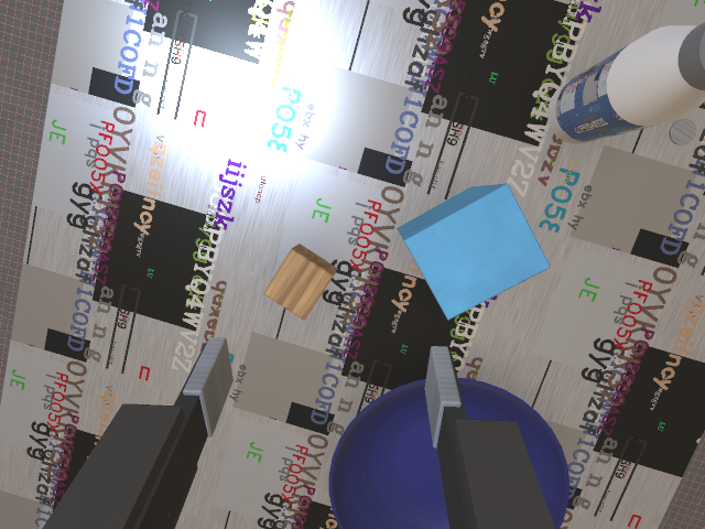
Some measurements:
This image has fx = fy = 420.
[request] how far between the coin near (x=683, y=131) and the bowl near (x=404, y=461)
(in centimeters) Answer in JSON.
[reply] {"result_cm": 33.5}
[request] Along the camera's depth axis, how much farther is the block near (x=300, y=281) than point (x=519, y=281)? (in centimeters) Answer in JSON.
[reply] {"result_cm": 7.0}
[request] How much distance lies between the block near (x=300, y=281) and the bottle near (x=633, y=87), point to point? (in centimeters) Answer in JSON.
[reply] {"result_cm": 22.9}
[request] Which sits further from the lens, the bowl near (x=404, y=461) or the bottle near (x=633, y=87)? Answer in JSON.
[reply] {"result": "bowl"}
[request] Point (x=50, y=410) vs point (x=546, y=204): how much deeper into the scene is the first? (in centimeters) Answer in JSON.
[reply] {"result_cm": 5.3}
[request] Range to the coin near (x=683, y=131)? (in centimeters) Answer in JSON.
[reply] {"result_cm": 31.1}
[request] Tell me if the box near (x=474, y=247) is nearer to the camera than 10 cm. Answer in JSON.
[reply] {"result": false}
